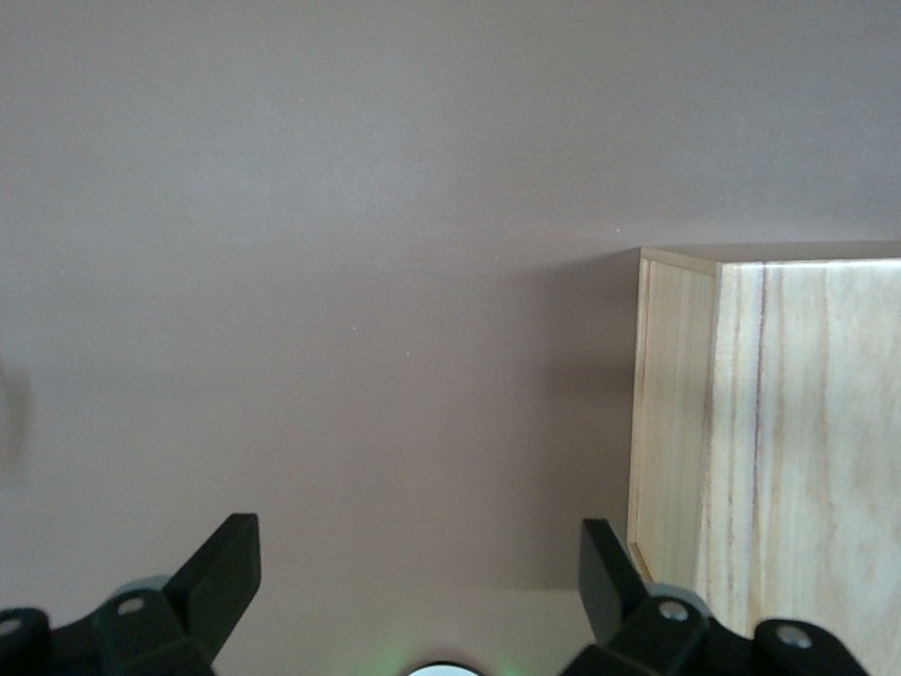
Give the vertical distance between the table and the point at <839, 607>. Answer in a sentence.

It's 8.3 inches up.

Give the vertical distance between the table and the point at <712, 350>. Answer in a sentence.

It's 8.2 inches up.

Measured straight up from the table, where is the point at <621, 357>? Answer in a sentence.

It's 0.0 inches up.

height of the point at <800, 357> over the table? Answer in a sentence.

Its height is 8.3 inches.

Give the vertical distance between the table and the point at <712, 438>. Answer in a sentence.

Its height is 8.3 inches.

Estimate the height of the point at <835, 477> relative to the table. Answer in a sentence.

Its height is 8.3 inches.

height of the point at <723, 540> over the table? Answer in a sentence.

It's 8.4 inches up.

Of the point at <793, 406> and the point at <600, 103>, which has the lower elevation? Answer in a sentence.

The point at <600, 103> is lower.

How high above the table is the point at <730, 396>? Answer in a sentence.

It's 8.4 inches up.

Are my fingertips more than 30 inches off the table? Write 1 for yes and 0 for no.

0

